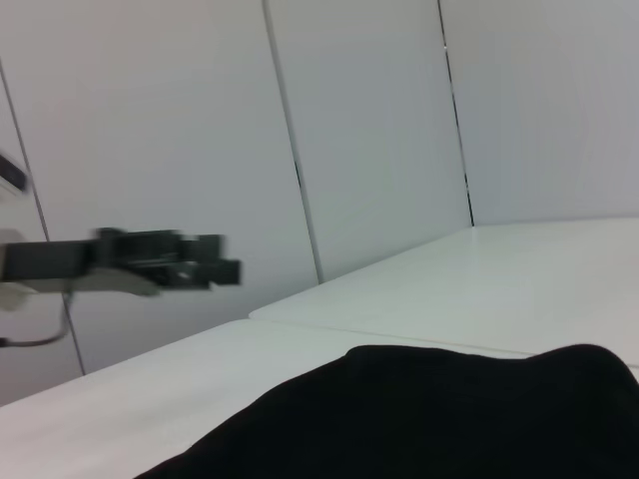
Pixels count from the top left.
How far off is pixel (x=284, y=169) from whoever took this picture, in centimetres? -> Its depth is about 102.2 centimetres.
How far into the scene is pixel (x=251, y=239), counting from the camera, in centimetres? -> The depth is 100.4 centimetres.
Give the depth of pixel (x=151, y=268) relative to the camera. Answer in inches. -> Close to 20.0 inches.
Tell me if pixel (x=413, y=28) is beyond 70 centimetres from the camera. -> Yes.
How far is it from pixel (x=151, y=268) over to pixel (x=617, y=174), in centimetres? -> It's about 82.3 centimetres.
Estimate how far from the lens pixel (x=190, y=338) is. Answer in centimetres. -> The camera is 83.6 centimetres from pixel (x=190, y=338).
